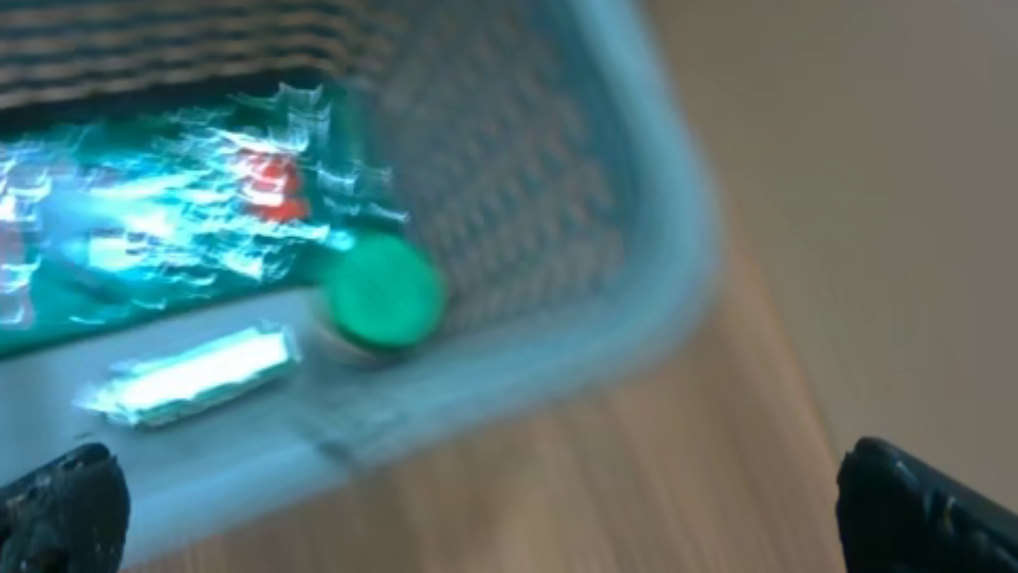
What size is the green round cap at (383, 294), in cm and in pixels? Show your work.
True size: about 6.7 cm
Opposite edges: (343, 257), (427, 335)
Size in the image = sqrt((427 - 343)^2 + (335 - 257)^2) = 115 px
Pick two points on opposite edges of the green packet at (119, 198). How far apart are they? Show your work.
True size: about 13.1 cm
Opposite edges: (99, 122), (151, 317)
Size in the image = sqrt((151 - 99)^2 + (317 - 122)^2) = 202 px
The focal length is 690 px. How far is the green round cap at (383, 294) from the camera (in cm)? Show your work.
Depth = focal length * true size / size in the image = 690 * 6.7 / 115 = 40.2 cm
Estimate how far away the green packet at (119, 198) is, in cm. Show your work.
Depth = focal length * true size / size in the image = 690 * 13.1 / 202 = 44.7 cm
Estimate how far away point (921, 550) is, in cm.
7.6
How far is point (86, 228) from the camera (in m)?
0.418
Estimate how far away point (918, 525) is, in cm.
7.7
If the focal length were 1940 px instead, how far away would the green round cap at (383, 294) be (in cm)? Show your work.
Depth = focal length * true size / size in the image = 1940 * 6.7 / 115 = 113.0 cm
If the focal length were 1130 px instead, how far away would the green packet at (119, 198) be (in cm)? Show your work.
Depth = focal length * true size / size in the image = 1130 * 13.1 / 202 = 73.3 cm
